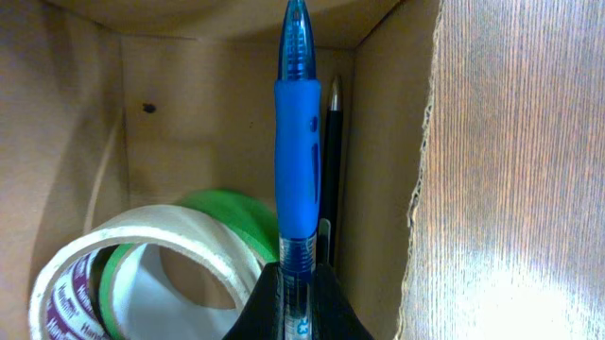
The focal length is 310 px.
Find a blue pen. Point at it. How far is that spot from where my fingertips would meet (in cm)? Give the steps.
Where the fingertips would meet: at (299, 279), depth ≈ 9.5 cm
Blue pen: at (297, 84), depth ≈ 7.4 cm
Forward = object depth - fingertip depth = 7.4 - 9.5 = -2.1 cm
Right of the fingertips ≈ 0.0 cm
Down from the fingertips ≈ -5.5 cm
Distance = √(forward² + right² + down²) = √((-2.1)² + 0.0² + (-5.5)²) = 5.9 cm
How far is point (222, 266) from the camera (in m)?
0.116
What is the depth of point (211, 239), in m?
0.123
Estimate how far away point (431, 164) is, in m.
0.186
